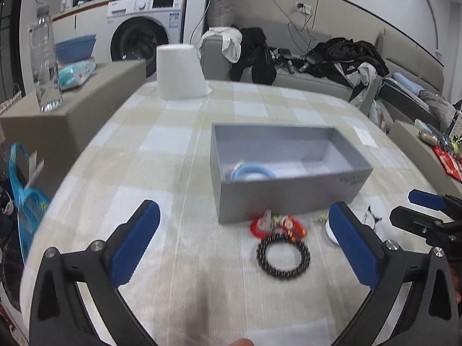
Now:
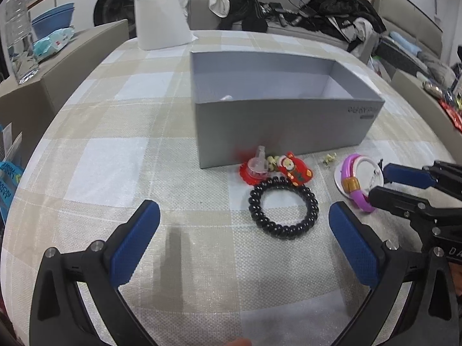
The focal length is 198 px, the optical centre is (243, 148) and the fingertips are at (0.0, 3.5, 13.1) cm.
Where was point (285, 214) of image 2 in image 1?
[283, 262]
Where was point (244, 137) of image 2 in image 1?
[256, 202]
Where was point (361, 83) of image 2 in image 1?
[355, 151]
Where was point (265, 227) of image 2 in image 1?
[268, 271]
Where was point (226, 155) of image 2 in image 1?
[240, 216]
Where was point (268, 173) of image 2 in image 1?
[272, 230]
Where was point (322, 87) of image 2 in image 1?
[322, 151]
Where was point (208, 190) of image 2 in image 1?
[225, 241]
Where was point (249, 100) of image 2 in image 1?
[262, 180]
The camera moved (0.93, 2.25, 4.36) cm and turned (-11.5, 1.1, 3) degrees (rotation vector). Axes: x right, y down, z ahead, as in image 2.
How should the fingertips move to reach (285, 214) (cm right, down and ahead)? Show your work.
Same point in image 1: (283, 262)
Lens distortion: too large to triangulate
Depth by eye ≈ 13.8 cm
Right of the camera ≈ 3.1 cm
Down from the camera ≈ 4.9 cm
Offset = (right, down, depth) - fingertips = (3.1, 4.9, 13.8) - (0.0, 3.5, 13.1) = (3.1, 1.4, 0.7) cm
Would the fingertips close on that exact spot? maybe
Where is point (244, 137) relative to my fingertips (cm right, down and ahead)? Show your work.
Same point in image 1: (256, 202)
Lens distortion: too large to triangulate
Depth by eye ≈ 14.5 cm
Right of the camera = (x - centre x) × depth / focal length = (244 - 243) × 14.5 / 198 = 0.1 cm
Down from the camera = (y - centre y) × depth / focal length = (137 - 148) × 14.5 / 198 = -0.8 cm
Offset = (right, down, depth) - fingertips = (0.1, -0.8, 14.5) - (0.0, 3.5, 13.1) = (0.1, -4.3, 1.4) cm
Would the fingertips close on that exact spot? no
